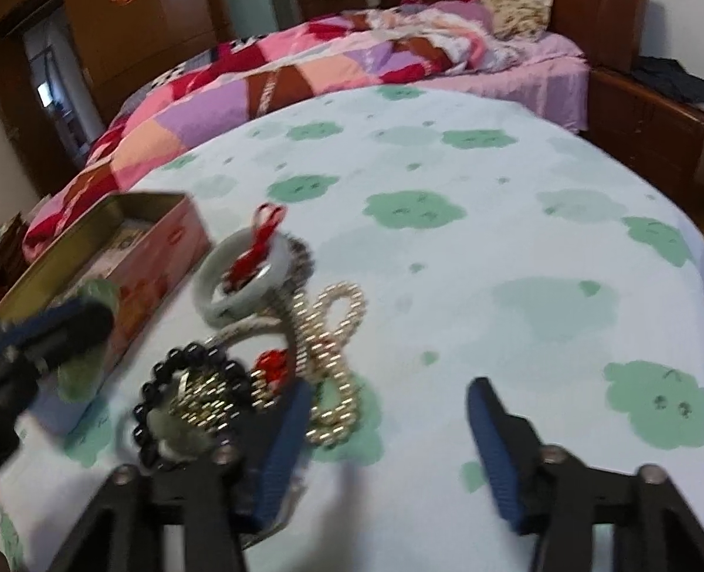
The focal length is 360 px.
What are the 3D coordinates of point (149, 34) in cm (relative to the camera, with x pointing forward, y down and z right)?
(212.0, -211.0, -177.2)

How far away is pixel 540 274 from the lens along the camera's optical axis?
0.18 meters

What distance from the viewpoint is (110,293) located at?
0.13 metres

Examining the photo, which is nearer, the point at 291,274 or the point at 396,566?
the point at 396,566

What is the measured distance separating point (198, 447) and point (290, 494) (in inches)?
2.04

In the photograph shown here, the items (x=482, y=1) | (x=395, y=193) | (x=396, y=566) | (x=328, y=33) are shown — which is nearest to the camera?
(x=396, y=566)

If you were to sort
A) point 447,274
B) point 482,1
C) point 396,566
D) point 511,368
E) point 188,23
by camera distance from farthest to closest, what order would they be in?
point 188,23, point 482,1, point 447,274, point 511,368, point 396,566

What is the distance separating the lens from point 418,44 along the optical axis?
38.40 inches

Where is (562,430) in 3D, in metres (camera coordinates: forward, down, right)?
(0.118, 0.058, 0.083)

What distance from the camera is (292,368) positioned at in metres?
0.16

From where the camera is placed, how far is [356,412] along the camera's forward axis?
5.99 inches

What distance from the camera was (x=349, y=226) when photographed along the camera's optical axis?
249mm

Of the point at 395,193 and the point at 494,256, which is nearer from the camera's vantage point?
the point at 494,256

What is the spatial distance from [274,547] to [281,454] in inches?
2.77

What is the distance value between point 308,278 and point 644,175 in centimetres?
135.6

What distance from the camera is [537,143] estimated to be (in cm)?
27.8

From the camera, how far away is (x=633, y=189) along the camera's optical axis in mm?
207

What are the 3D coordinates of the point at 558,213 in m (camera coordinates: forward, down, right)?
(0.211, -0.050, 0.139)

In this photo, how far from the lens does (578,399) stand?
12.4 cm

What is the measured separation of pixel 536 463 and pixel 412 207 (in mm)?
204

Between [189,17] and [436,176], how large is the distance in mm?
3279

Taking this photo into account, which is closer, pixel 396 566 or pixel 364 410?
pixel 396 566

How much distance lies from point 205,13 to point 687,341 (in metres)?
3.49
